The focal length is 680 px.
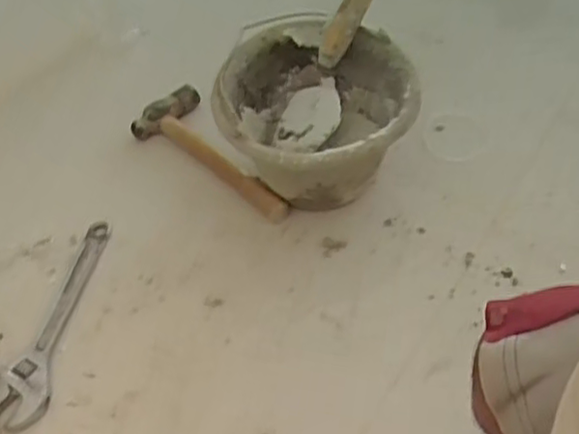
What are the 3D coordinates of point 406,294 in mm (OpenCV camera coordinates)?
(144, 95, 838)

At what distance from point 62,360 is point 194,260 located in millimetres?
199

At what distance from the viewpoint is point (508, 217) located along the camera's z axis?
2.993 feet

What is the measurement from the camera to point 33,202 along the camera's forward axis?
0.987 meters

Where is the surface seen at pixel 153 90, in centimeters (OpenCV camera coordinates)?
(-23.9, -22.3, 119.6)

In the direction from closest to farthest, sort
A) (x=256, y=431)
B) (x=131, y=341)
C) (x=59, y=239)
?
1. (x=256, y=431)
2. (x=131, y=341)
3. (x=59, y=239)

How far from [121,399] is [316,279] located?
0.272m

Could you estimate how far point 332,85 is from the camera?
90.9 centimetres

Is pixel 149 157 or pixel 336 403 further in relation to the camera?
pixel 149 157

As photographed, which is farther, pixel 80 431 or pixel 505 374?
pixel 80 431

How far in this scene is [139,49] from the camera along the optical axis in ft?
3.722

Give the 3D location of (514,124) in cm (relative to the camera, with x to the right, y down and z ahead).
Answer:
(35.1, -14.5, 105.4)

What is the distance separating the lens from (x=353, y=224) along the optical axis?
2.952ft

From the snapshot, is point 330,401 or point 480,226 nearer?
point 330,401

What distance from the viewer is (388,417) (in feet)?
2.467

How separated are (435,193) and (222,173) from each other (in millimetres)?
298

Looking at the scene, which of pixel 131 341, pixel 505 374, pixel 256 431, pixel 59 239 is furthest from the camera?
pixel 59 239

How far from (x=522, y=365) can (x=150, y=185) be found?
728 mm

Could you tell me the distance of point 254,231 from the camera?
3.015ft

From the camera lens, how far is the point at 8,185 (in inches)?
39.12

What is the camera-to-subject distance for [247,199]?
0.933m

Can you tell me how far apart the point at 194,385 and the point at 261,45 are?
17.19 inches

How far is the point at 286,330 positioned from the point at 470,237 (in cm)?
26.6
